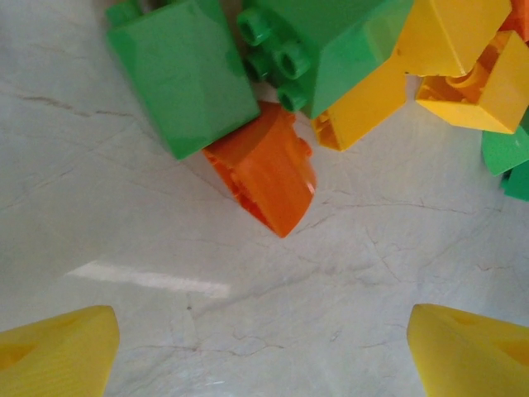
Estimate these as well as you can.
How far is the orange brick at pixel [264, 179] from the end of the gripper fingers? The orange brick at pixel [264, 179] is 4.1 centimeters away.
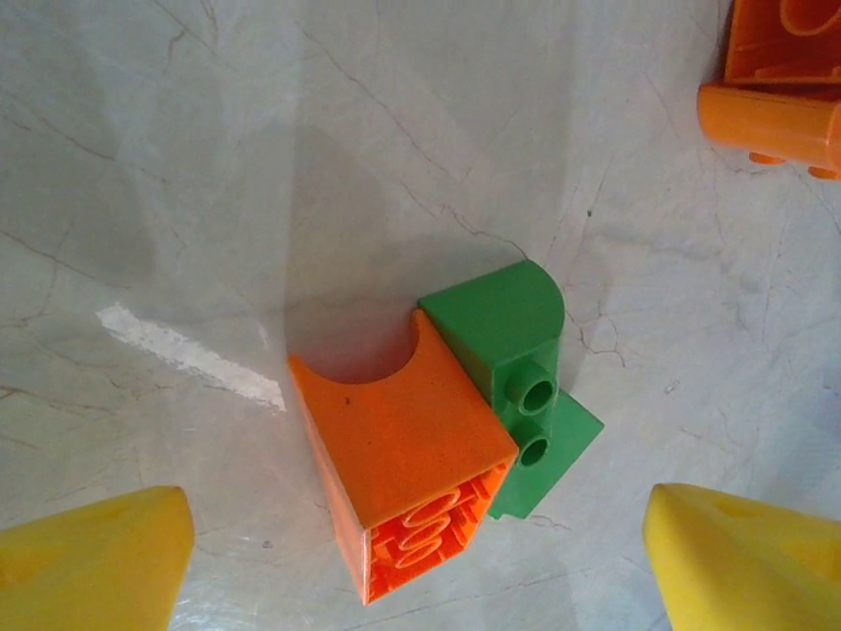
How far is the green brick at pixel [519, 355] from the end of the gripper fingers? The green brick at pixel [519, 355] is 3.4 centimeters away.
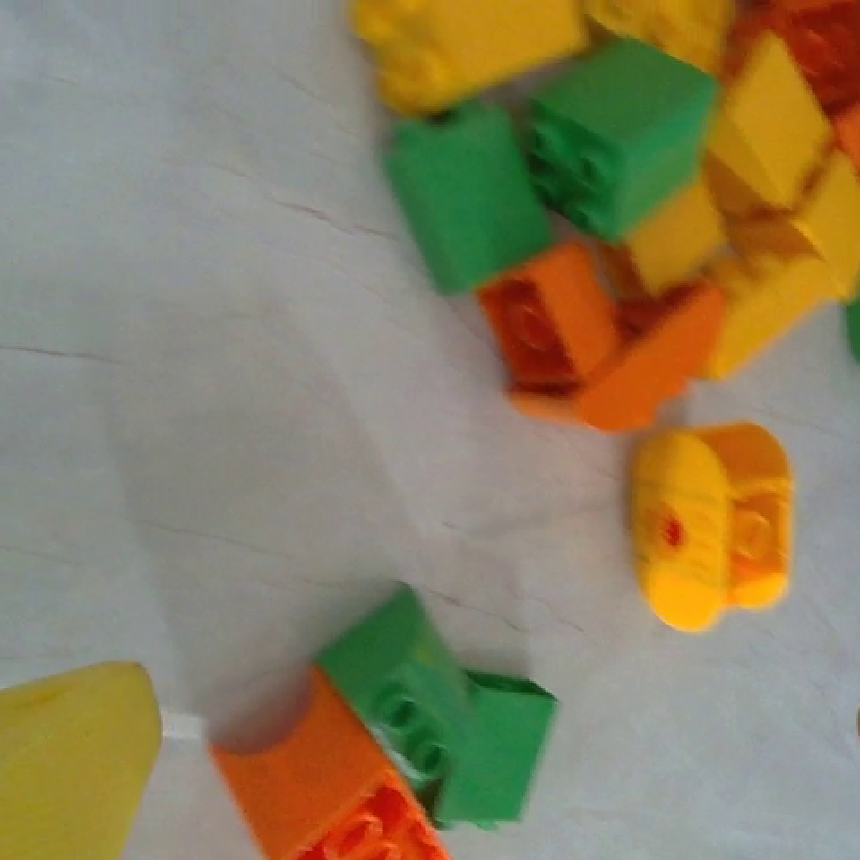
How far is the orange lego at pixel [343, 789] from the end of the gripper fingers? The orange lego at pixel [343, 789] is 8.2 centimeters away.
